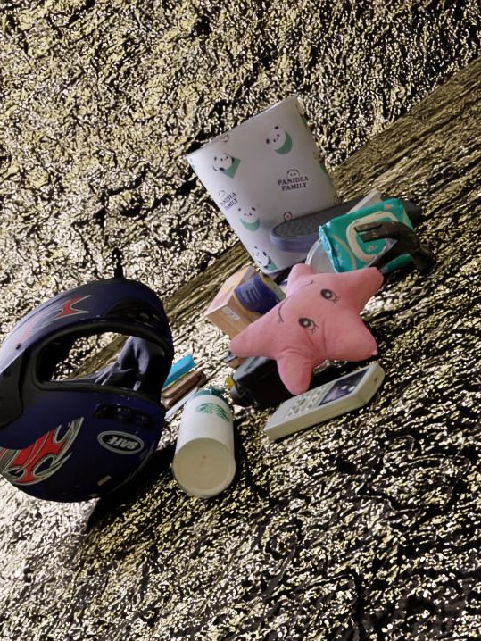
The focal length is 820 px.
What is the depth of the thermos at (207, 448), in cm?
96.3
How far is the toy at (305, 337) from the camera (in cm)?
96.9
